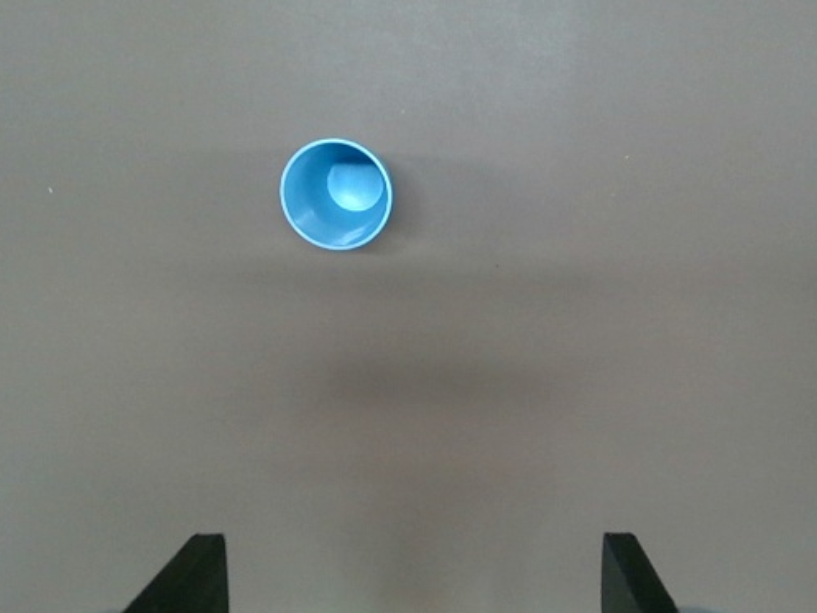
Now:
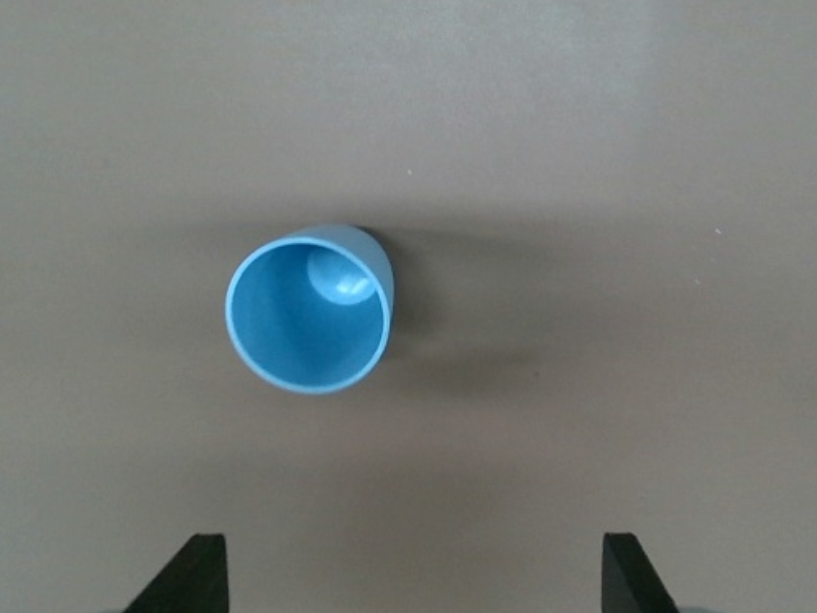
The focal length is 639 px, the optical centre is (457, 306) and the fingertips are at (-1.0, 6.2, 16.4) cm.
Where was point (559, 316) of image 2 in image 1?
[514, 222]
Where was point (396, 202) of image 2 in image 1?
[394, 134]
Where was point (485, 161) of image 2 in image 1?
[458, 105]
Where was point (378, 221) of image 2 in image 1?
[381, 147]
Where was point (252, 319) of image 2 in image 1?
[296, 199]
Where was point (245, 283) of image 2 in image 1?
[294, 171]
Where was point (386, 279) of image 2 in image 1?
[388, 178]
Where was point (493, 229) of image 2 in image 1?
[465, 155]
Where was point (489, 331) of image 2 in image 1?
[460, 232]
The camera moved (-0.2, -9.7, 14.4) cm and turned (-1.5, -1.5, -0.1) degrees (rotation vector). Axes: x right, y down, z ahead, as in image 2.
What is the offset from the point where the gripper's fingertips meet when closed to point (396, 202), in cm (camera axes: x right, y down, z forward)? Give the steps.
Same point in image 1: (394, 134)
Lens distortion: small
Without the rotation = (394, 134) rotated by (1.5, 1.5, 0.1) degrees = (411, 116)
Shift in y = 116 − 202 = -86 px
Pixels from centre = 116 − 306 = -190 px
Depth = (focal length × move down − pixels from centre × move ahead) ÷ shift = (639 × (-9.7) − (-190) × 14.4) ÷ (-86) = (-6198.3 − (-2736)) ÷ (-86) = -3462.3 ÷ (-86) = 40.3 cm
Right of the camera = (x − centre x) × depth ÷ focal length = (396 − 457) × 40.3 ÷ 639 = -3.8 cm
Down from the camera = (y − centre y) × depth ÷ focal length = (202 − 306) × 40.3 ÷ 639 = -6.6 cm
From the fingertips = (right, down, depth) − fingertips = (-3.8, -6.6, 40.3) − (-1.0, 6.2, 16.4) = (-2.8, -12.8, 23.9) cm
Between the fingers? no
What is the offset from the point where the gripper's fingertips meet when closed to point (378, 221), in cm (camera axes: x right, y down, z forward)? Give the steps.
Same point in image 1: (381, 147)
Lens distortion: small
Without the rotation = (381, 147) rotated by (1.5, 1.5, 0.1) degrees = (398, 129)
Shift in y = 129 − 221 = -92 px
Pixels from centre = 129 − 306 = -177 px
Depth = (focal length × move down − pixels from centre × move ahead) ÷ shift = (639 × (-9.7) − (-177) × 14.4) ÷ (-92) = (-6198.3 − (-2548.8)) ÷ (-92) = -3649.5 ÷ (-92) = 39.7 cm
Right of the camera = (x − centre x) × depth ÷ focal length = (378 − 457) × 39.7 ÷ 639 = -4.9 cm
Down from the camera = (y − centre y) × depth ÷ focal length = (221 − 306) × 39.7 ÷ 639 = -5.3 cm
From the fingertips = (right, down, depth) − fingertips = (-4.9, -5.3, 39.7) − (-1.0, 6.2, 16.4) = (-3.9, -11.5, 23.3) cm
Between the fingers? no
